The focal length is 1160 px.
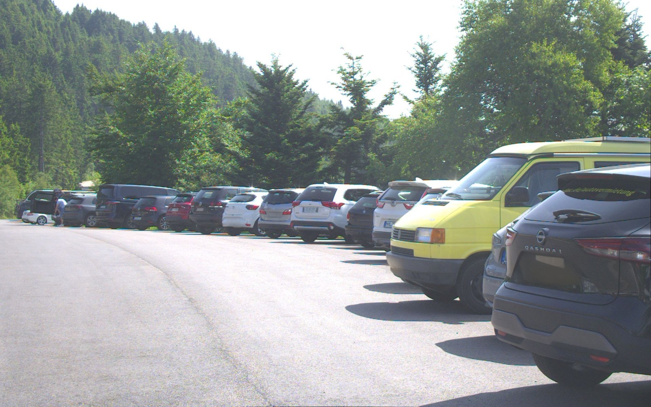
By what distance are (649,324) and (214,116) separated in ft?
217

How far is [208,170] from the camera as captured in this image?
56.0 metres

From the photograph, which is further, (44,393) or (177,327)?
(177,327)

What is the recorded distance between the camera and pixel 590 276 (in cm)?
701

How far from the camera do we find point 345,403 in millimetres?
7722

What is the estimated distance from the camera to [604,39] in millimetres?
34716

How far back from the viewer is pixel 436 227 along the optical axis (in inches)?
509

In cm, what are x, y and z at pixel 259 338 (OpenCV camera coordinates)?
(-60, 129, 1087)

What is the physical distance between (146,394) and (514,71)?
2778 centimetres

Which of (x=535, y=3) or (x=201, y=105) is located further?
(x=201, y=105)

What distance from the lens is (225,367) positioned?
915 cm

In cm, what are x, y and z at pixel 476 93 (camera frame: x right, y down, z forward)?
(463, -318, 3514)

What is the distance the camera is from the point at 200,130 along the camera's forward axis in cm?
5946

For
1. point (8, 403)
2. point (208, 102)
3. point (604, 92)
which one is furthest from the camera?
point (208, 102)

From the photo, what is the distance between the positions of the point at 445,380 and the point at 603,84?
86.7ft

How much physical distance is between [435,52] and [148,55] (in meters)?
15.9

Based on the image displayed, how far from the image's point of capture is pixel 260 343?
1062 centimetres

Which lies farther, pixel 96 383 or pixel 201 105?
pixel 201 105

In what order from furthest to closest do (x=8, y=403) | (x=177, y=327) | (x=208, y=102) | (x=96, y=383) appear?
(x=208, y=102)
(x=177, y=327)
(x=96, y=383)
(x=8, y=403)

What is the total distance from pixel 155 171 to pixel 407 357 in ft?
166

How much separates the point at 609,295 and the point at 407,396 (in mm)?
1747

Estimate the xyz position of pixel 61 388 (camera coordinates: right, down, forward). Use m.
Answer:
(-1.89, 1.36, 8.38)

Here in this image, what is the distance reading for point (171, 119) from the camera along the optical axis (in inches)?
2372
